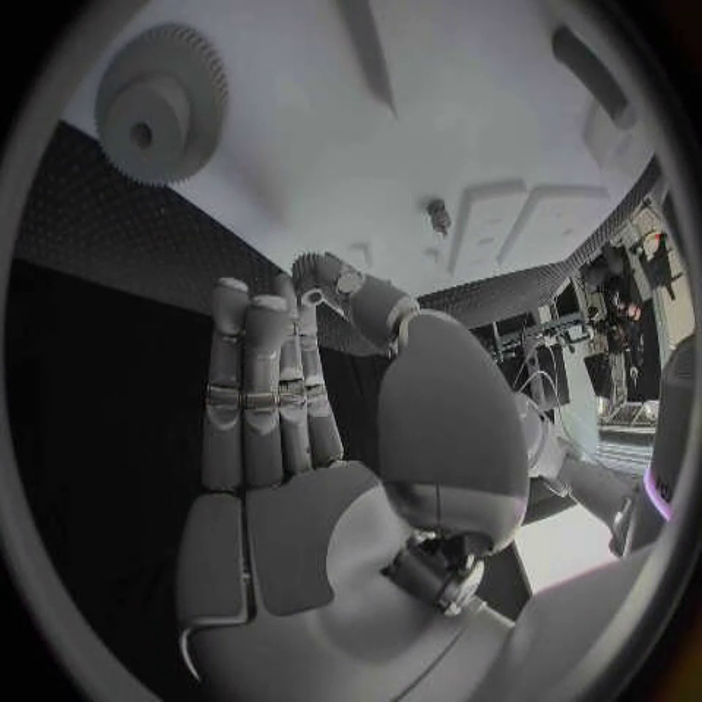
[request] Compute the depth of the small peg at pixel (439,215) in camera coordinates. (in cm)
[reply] 11.7
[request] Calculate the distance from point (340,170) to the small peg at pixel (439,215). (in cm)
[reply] 7.2
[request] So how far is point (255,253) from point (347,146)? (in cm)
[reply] 10.3
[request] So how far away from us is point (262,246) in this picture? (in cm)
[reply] 13.7
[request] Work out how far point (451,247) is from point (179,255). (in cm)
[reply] 24.8
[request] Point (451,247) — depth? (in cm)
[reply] 17.2
